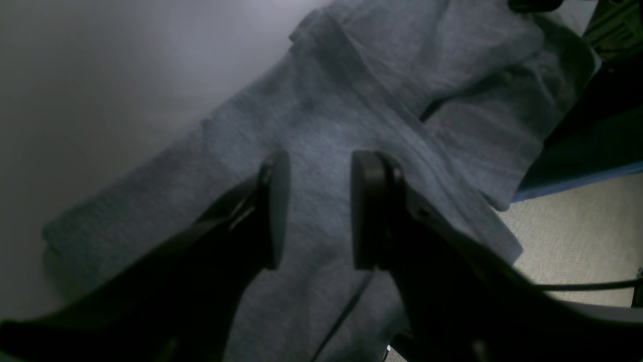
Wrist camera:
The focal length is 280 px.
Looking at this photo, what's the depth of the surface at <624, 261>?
121.7 cm
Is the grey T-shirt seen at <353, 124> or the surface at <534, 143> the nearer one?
the grey T-shirt seen at <353, 124>
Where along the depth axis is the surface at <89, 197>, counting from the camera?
17.7 cm
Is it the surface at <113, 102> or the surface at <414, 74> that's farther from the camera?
the surface at <414, 74>
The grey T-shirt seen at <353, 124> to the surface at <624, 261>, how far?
175.5 cm
